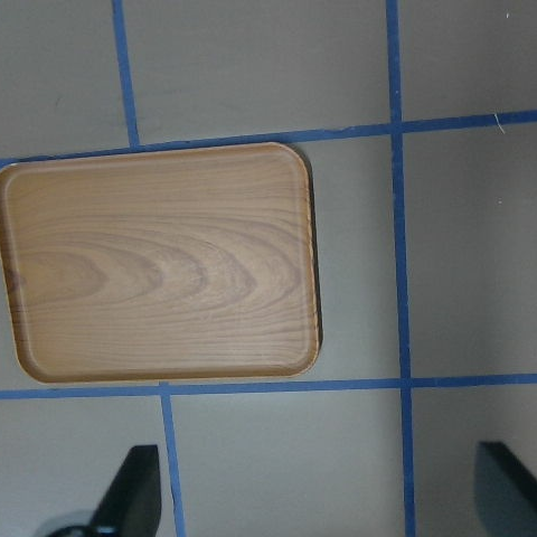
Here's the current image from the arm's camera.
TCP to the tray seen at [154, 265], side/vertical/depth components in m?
left: 0.130; up: 0.023; forward: 0.346
